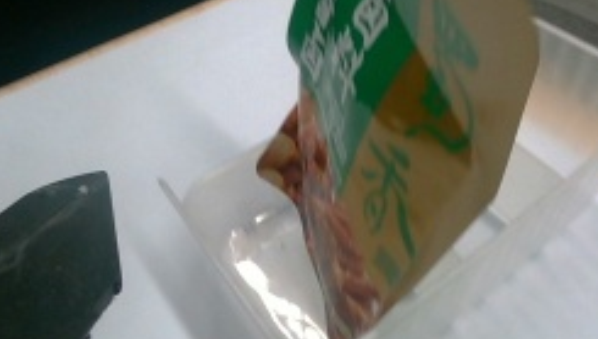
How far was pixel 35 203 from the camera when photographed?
0.257ft

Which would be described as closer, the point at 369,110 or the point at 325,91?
the point at 369,110

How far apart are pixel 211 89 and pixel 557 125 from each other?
26.3 cm

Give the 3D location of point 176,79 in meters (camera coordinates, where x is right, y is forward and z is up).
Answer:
(-0.101, 0.450, 0.076)

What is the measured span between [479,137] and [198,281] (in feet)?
0.733

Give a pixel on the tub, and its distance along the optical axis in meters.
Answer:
(596,110), 0.301 meters

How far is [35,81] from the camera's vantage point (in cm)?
46.8

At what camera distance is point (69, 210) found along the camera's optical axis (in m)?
0.076

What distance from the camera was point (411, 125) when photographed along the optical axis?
0.162 metres

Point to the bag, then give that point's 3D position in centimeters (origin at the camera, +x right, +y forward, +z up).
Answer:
(401, 86), at (3.2, 16.4, 2.6)

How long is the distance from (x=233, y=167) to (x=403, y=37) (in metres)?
0.171

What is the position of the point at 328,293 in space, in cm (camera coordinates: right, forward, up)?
(1.5, 26.4, -6.2)

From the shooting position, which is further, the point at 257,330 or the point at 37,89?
the point at 37,89

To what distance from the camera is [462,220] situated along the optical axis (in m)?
0.156

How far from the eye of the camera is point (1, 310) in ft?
0.206

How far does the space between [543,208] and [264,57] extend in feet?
0.934

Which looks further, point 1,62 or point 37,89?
point 1,62

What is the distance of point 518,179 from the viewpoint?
1.132ft

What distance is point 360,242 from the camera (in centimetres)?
21.1
